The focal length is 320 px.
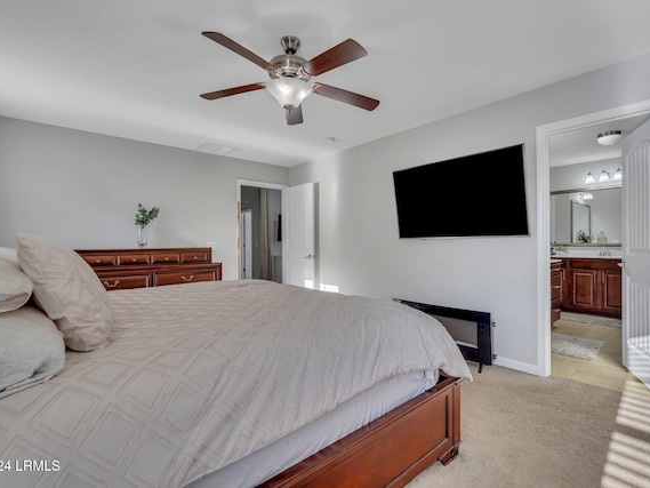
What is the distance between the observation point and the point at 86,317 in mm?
1123

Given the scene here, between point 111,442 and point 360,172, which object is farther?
point 360,172

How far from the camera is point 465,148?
3.27 meters

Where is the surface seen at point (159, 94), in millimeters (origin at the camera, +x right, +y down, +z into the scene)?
(-1448, -1312, 2895)

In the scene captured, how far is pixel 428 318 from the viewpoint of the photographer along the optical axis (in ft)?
5.82

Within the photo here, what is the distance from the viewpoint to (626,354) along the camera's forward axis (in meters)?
2.85

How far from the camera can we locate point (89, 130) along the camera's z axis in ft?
12.5

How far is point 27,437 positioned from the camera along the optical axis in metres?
0.74

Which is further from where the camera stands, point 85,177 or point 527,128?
point 85,177

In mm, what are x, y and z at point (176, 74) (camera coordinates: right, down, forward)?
(-1151, -1315, 2563)

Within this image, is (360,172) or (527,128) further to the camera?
(360,172)

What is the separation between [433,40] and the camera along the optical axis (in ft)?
6.97

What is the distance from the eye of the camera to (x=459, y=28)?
2002 mm

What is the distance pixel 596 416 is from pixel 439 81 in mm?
2694

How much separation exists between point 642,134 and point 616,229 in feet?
10.9

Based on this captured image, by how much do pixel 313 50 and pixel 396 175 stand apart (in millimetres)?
1917

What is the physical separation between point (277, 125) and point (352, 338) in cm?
289

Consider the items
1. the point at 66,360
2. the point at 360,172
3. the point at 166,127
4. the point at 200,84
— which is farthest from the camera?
the point at 360,172

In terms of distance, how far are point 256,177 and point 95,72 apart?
2.78m

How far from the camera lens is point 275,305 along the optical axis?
5.72 ft

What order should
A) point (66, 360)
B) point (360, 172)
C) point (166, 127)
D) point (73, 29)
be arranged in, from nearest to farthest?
point (66, 360)
point (73, 29)
point (166, 127)
point (360, 172)

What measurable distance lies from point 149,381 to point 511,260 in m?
3.03

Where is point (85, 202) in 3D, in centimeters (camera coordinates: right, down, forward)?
(-273, -47, 379)
